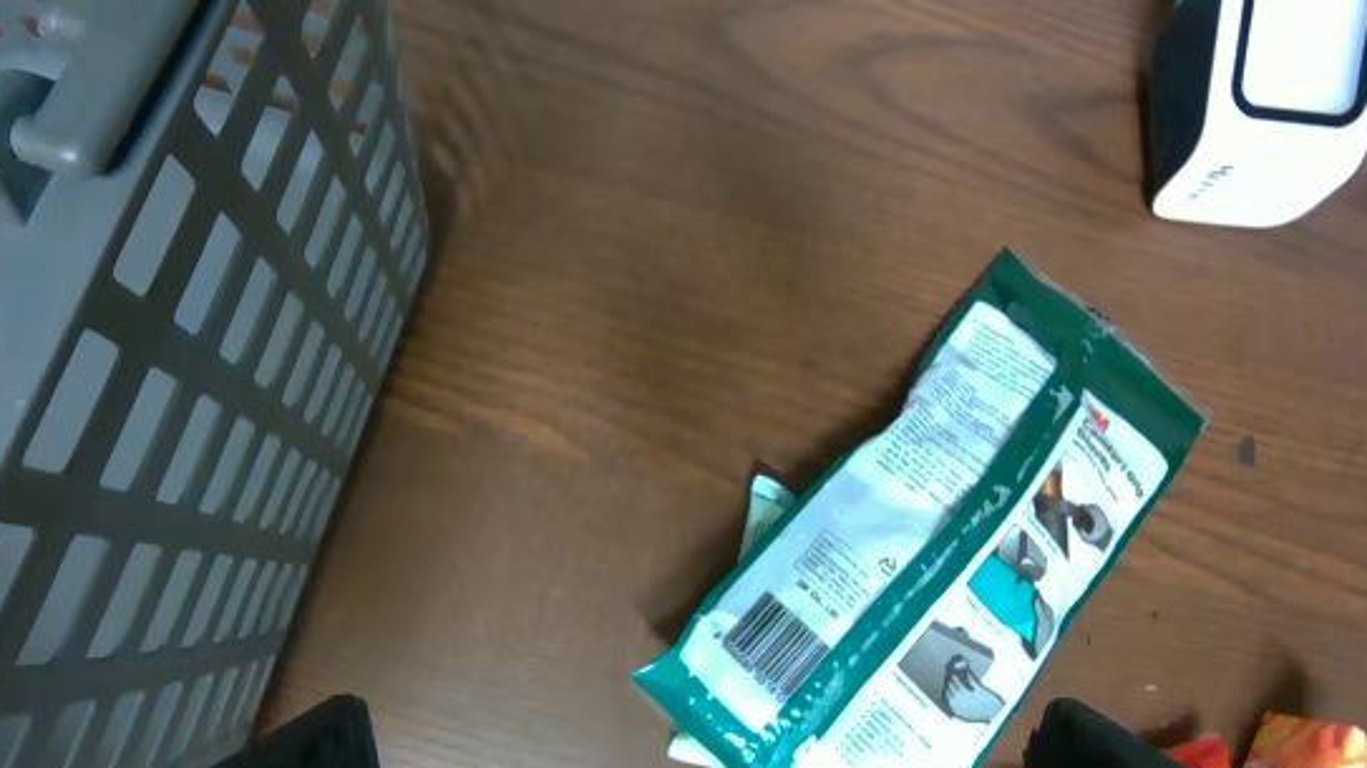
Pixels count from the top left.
**Question:** For the orange packet located at column 1320, row 766 to come early in a sideways sweep across the picture, which side should the sweep start on, right or left?
**Answer:** right

**Question:** If a gradient fades the image to black at its top edge, which of the barcode located at column 771, row 640 or the orange packet located at column 1320, row 766 would be dimmed more?
**Answer:** the barcode

**Question:** Suppose the image is rotated so its left edge becomes the top edge. Would the barcode located at column 771, row 640 be above or below the orange packet located at column 1320, row 766?
**Answer:** above

